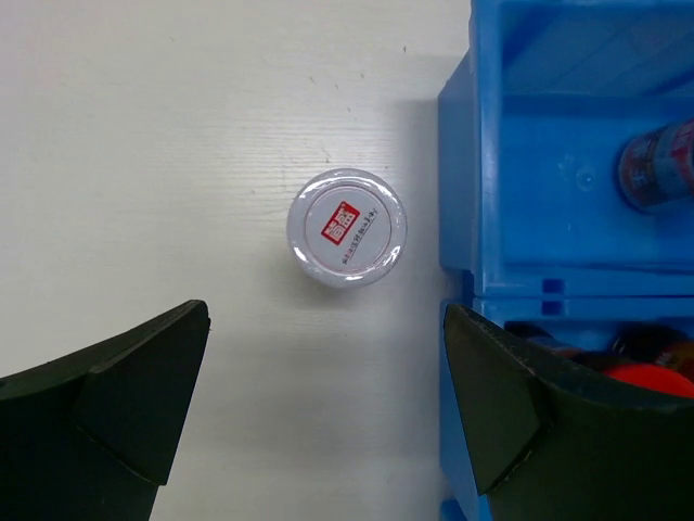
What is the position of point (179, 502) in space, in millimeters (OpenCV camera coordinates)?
(-116, 173, 307)

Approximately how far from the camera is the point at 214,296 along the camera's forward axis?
1.002 ft

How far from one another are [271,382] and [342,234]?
0.481ft

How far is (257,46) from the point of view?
0.303 meters

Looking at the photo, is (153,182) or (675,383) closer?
(675,383)

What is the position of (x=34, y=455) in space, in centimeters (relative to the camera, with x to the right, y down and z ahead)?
(-5.0, 3.1, 6.9)

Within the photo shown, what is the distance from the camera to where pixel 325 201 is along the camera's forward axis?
0.213 metres

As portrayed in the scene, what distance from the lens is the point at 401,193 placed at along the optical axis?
310 mm

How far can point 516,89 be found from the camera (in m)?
0.300

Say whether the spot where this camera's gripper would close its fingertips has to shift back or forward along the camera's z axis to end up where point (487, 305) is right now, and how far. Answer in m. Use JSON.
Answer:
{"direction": "forward", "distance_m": 0.053}

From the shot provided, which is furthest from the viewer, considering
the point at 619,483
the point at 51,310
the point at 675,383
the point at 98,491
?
the point at 51,310

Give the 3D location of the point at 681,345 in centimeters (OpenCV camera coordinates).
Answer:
(21.9, 5.2, 26.9)

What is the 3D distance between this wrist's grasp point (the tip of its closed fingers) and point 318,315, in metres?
0.161

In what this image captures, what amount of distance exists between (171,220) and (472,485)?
0.254m

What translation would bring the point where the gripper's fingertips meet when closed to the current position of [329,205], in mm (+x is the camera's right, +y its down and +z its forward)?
(0, -46, 64)

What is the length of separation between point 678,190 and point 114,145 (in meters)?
0.379

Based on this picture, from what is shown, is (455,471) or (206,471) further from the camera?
(206,471)

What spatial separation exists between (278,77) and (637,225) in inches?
11.34

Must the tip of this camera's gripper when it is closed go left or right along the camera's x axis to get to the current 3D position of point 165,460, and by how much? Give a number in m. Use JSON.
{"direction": "left", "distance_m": 0.043}

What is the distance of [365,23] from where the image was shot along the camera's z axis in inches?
12.06

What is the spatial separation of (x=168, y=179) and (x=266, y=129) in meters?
0.078

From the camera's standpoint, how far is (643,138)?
0.973 ft

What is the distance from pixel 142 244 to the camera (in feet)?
0.991

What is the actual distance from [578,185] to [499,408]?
0.905 feet

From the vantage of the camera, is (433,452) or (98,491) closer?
(98,491)

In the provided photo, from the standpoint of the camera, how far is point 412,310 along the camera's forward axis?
31.3cm

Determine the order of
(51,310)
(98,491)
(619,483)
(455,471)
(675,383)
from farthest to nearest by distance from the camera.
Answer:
1. (51,310)
2. (455,471)
3. (675,383)
4. (98,491)
5. (619,483)
